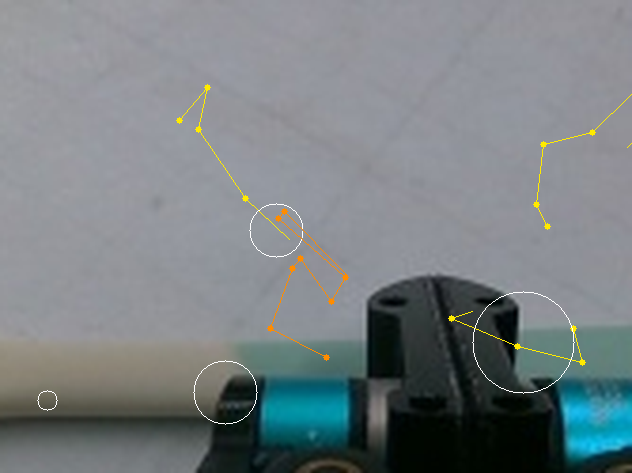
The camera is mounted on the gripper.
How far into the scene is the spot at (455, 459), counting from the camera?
About 7.5cm.
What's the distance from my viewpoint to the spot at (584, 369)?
About 11.1cm.
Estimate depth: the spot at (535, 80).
About 17.2cm.
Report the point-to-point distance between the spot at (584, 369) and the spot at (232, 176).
About 6.6cm.
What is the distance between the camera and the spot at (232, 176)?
About 14.2cm.
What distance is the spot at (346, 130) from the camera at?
About 15.3cm.
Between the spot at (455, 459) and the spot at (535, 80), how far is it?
About 11.6cm.
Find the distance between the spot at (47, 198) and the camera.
About 13.2cm.
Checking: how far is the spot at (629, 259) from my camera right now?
About 14.7cm.
